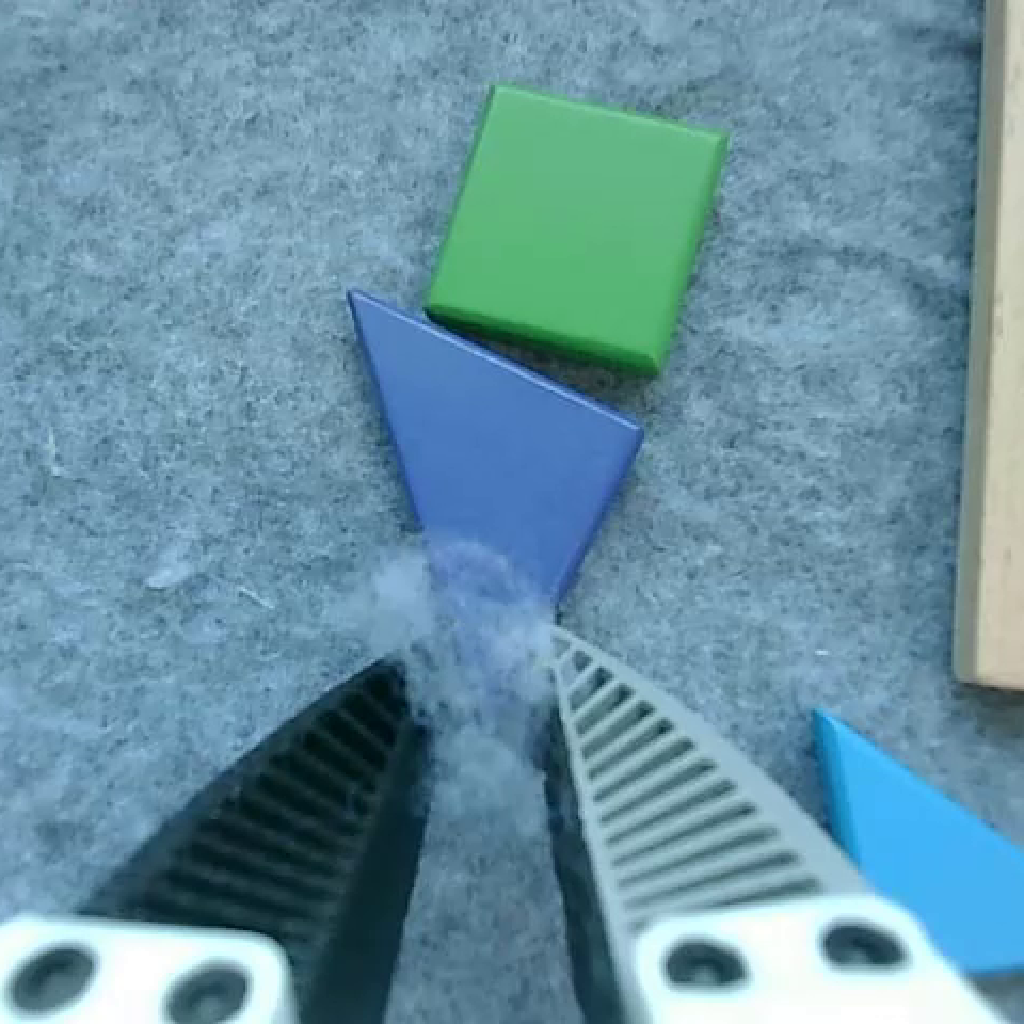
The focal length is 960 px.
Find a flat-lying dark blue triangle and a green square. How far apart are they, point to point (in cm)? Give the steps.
Flat-lying dark blue triangle: at (515, 464), depth: about 13.0 cm
Green square: at (587, 201), depth: about 13.3 cm
Offset across the image: about 3.8 cm
Depth offset = 13.3 - 13.0 = 0.3 cm
Total distance = sqrt(offset across the image^2 + depth offset^2) = sqrt(3.8^2 + 0.3^2) = 3.8 cm
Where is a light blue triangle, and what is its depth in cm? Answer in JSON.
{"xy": [995, 907], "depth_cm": 11.6}
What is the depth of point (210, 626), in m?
0.139
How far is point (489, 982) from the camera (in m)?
0.129
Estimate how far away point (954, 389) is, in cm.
13.4
